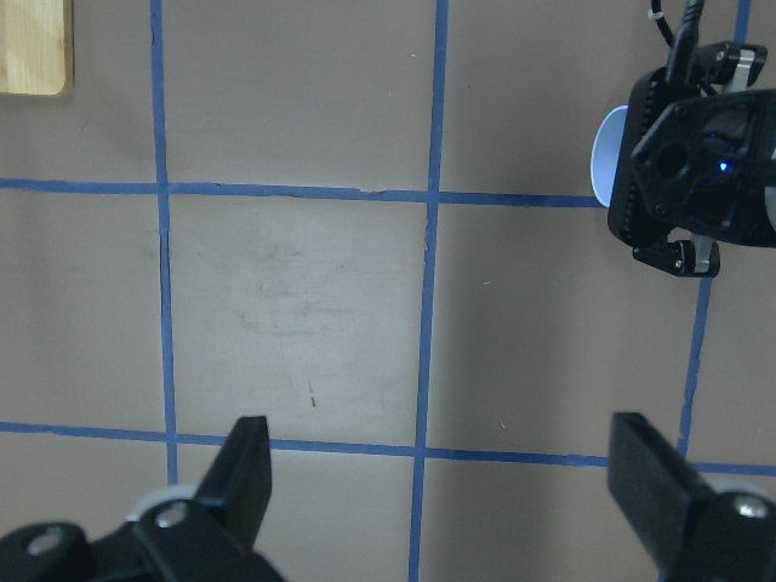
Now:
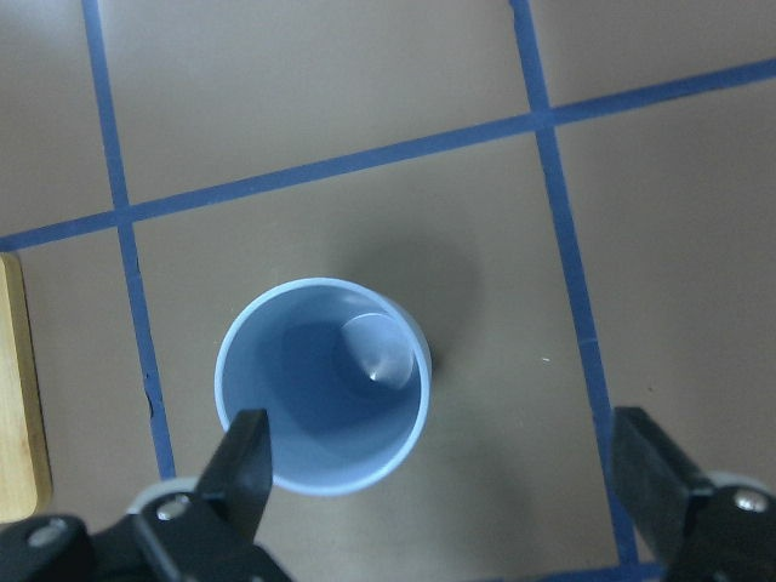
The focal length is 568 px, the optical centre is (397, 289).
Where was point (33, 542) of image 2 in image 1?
on the gripper
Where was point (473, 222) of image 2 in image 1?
out of view
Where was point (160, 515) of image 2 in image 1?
on the gripper
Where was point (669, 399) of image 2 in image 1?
[478, 93]
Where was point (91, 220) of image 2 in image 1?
out of view
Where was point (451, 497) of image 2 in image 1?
[339, 130]
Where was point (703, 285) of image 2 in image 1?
[514, 27]
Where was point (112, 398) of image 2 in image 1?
[127, 23]
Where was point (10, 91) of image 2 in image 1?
out of view
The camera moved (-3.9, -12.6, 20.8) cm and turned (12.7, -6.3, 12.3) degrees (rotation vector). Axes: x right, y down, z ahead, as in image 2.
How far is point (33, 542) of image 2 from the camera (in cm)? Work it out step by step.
Same point in image 1: it moves with the camera, so can't triangulate
Depth ≈ 9.1 cm
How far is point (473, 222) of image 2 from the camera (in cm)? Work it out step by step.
Same point in image 1: out of view, so can't triangulate
Depth ≈ 29.3 cm
